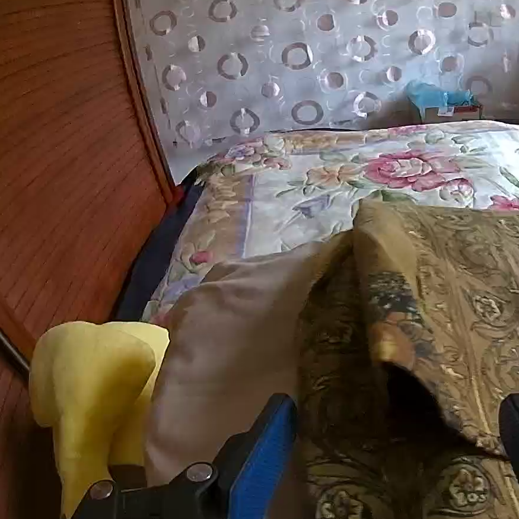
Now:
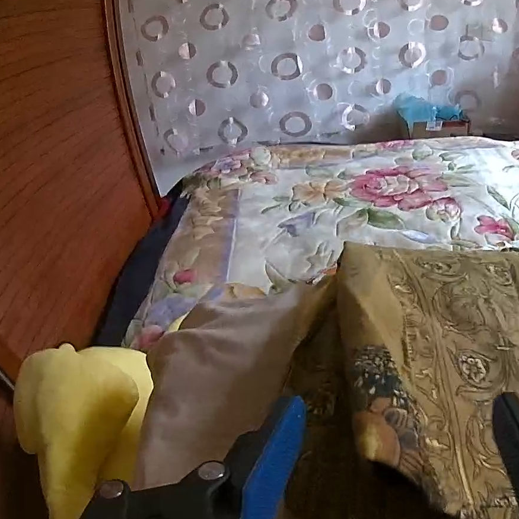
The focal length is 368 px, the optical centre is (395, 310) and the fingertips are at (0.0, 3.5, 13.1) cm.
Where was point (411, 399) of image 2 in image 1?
[426, 326]
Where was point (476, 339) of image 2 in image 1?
[489, 282]
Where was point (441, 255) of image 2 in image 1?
[453, 209]
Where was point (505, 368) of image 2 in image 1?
[518, 310]
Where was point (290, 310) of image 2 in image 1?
[306, 258]
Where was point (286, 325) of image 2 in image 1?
[302, 271]
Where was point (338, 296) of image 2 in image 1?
[354, 243]
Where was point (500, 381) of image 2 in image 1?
[514, 322]
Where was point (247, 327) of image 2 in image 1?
[265, 275]
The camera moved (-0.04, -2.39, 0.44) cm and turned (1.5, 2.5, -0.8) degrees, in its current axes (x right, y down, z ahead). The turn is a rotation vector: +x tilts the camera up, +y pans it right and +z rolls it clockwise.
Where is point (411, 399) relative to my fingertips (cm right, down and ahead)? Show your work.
Same point in image 1: (426, 326)
Lens distortion: small
Corrected for the turn = (426, 326) rotated by (-1.5, -2.5, 0.8) degrees = (410, 336)
Parallax in y = 336 - 399 = -63 px
Pixels from centre = 336 - 310 = 26 px
Depth = (focal length × move down - pixels from centre × move ahead) / parallax = (368 × (-2.39) - 26 × 0.44) / (-63) = (-879.52 - 11.44) / (-63) = -890.96 / (-63) = 14.1 cm
Right of the camera = (x - centre x) × depth / focal length = (411 - 395) × 14.1 / 368 = 0.6 cm
Down from the camera = (y - centre y) × depth / focal length = (399 - 310) × 14.1 / 368 = 3.4 cm
Offset = (right, down, depth) - fingertips = (0.6, 3.4, 14.1) - (0.0, 3.5, 13.1) = (0.6, -0.1, 1.0) cm
If I closed now, would that point be between the fingertips? maybe
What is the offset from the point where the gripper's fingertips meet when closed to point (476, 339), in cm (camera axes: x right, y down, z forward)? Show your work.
Same point in image 1: (489, 282)
Lens distortion: small
Corrected for the turn = (489, 282) rotated by (-1.5, -2.5, 0.8) degrees = (472, 293)
Parallax in y = 293 - 339 = -46 px
Pixels from centre = 293 - 310 = -17 px
Depth = (focal length × move down - pixels from centre × move ahead) / parallax = (368 × (-2.39) - (-17) × 0.44) / (-46) = (-879.52 - (-7.48)) / (-46) = -872.04 / (-46) = 19.0 cm
Right of the camera = (x - centre x) × depth / focal length = (476 - 395) × 19.0 / 368 = 4.2 cm
Down from the camera = (y - centre y) × depth / focal length = (339 - 310) × 19.0 / 368 = 1.5 cm
Offset = (right, down, depth) - fingertips = (4.2, 1.5, 19.0) - (0.0, 3.5, 13.1) = (4.2, -2.0, 5.9) cm
If I closed now, would that point be between the fingertips? no
